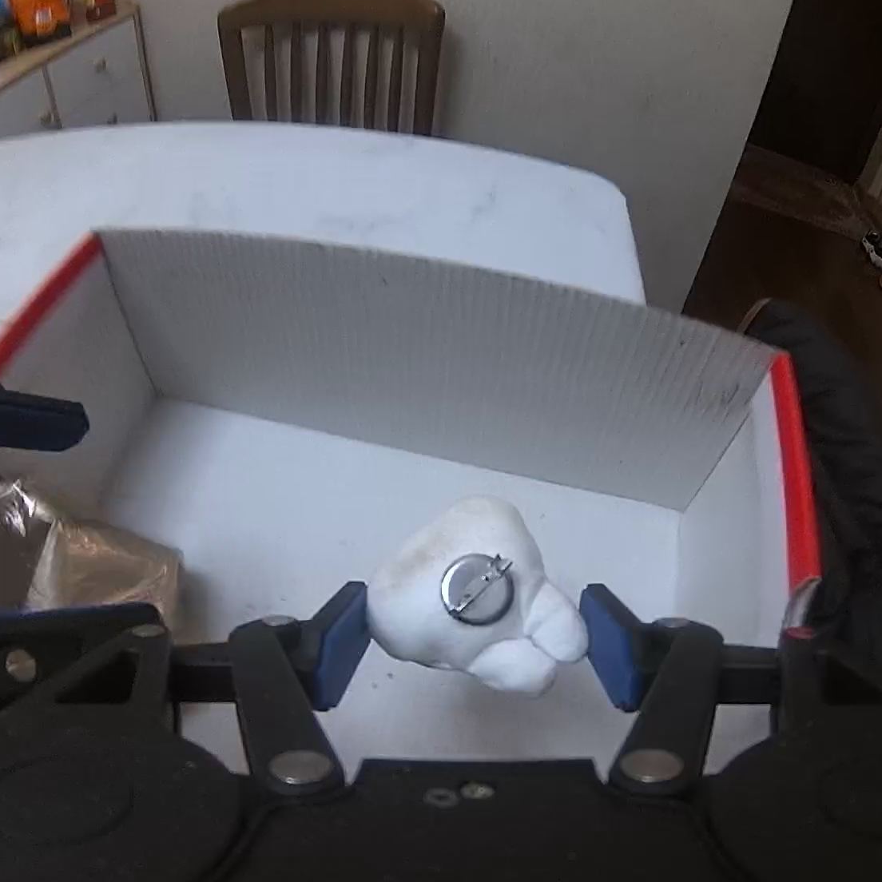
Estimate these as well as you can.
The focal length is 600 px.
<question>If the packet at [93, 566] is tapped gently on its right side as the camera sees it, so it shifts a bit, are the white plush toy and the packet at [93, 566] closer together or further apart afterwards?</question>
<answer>further apart</answer>
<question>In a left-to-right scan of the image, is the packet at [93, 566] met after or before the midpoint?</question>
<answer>before</answer>
